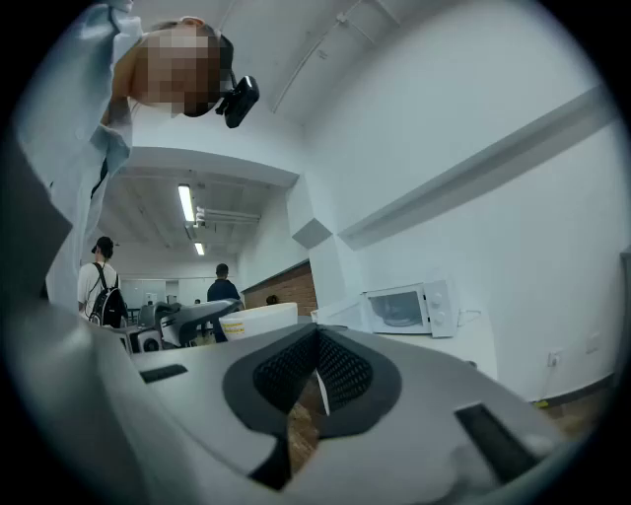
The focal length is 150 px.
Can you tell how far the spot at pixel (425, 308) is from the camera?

~0.54 metres

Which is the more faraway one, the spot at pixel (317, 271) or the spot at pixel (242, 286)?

the spot at pixel (242, 286)

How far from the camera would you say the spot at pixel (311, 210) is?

~1.12 metres

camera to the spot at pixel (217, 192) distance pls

~2.39 metres

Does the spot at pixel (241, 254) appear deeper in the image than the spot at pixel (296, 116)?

yes

